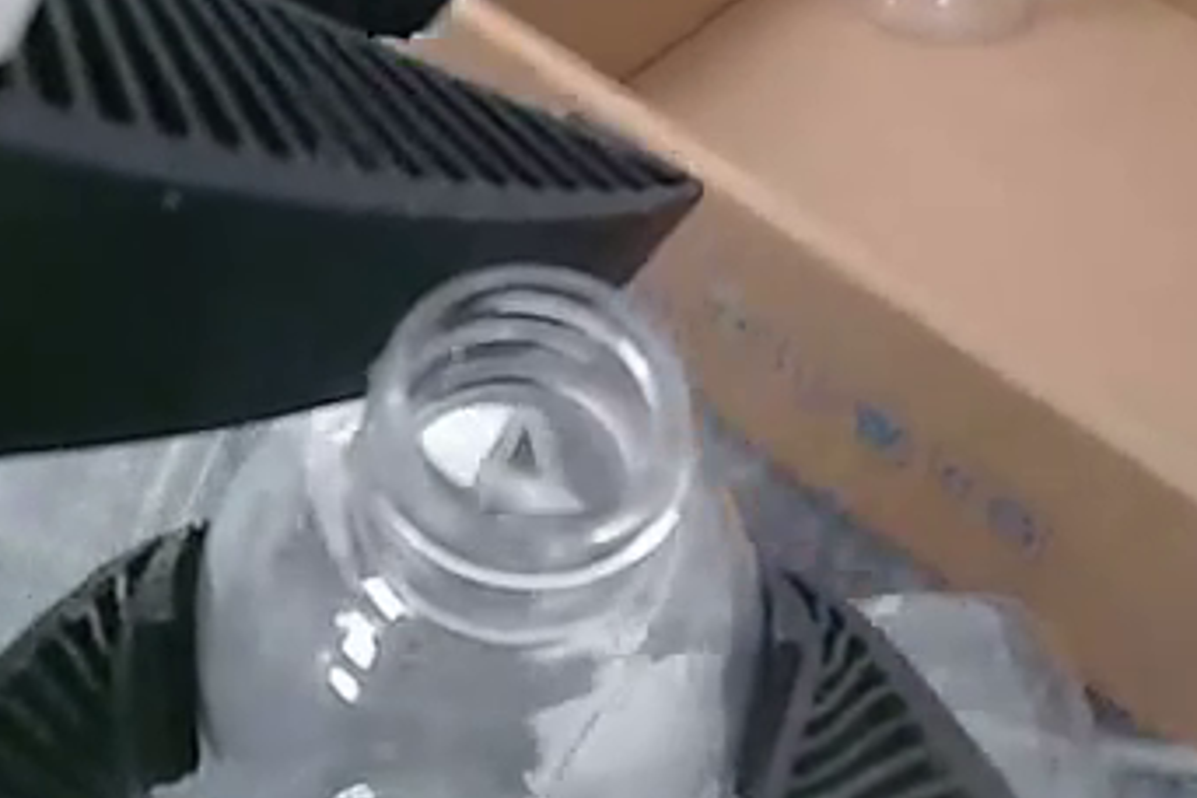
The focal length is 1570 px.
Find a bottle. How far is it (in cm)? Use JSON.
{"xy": [474, 586], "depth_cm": 10.7}
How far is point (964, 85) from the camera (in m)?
0.322
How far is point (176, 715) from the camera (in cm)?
11.6
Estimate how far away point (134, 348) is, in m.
0.091
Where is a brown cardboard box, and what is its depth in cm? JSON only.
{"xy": [1146, 306], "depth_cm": 28.5}
